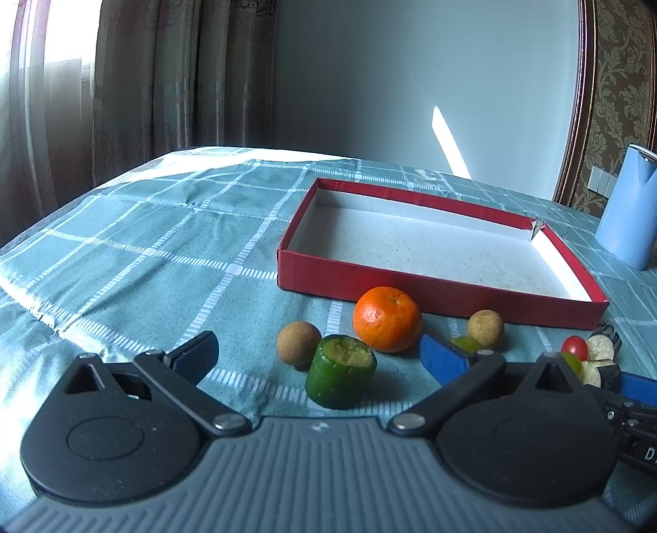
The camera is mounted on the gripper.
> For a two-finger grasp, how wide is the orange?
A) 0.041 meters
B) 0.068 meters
A)
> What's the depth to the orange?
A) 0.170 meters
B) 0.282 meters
A)
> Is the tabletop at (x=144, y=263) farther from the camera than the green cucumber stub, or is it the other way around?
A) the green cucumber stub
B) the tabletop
B)
